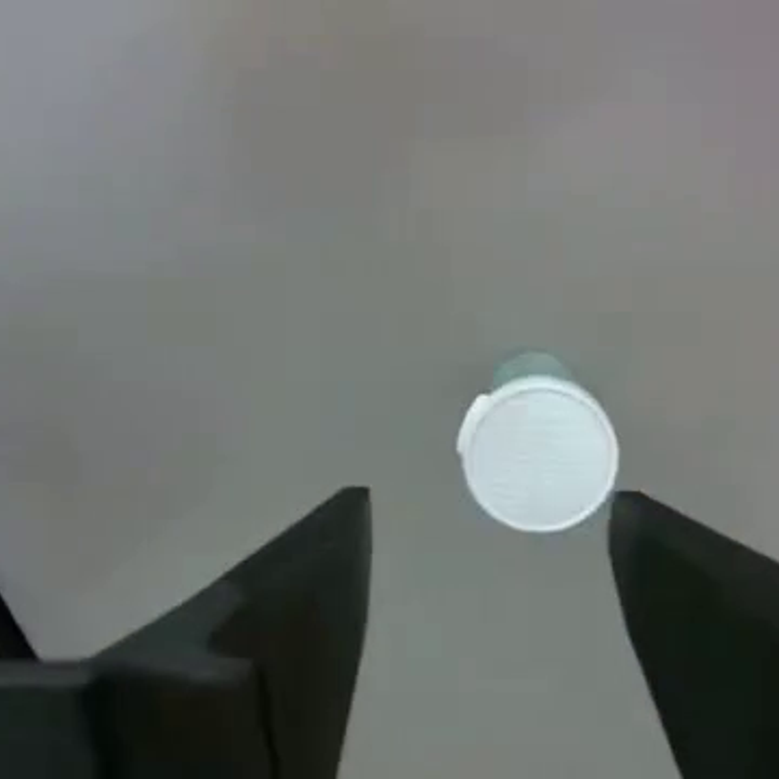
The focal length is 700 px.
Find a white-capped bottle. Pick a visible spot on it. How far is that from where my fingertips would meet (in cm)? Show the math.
Where the fingertips would meet: at (495, 518), depth: about 11.0 cm
White-capped bottle: at (537, 453), depth: about 12.6 cm
Ahead = object depth - fingertip depth = 12.6 - 11.0 = 1.6 cm
Right of the fingertips: about 0.9 cm
Down from the fingertips: about -0.9 cm
Total distance = sqrt(ahead^2 + right^2 + down^2) = sqrt(1.6^2 + 0.9^2 + (-0.9)^2) = 2.0 cm
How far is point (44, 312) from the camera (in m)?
0.19
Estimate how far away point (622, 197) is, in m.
0.17
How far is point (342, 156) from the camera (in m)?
0.17
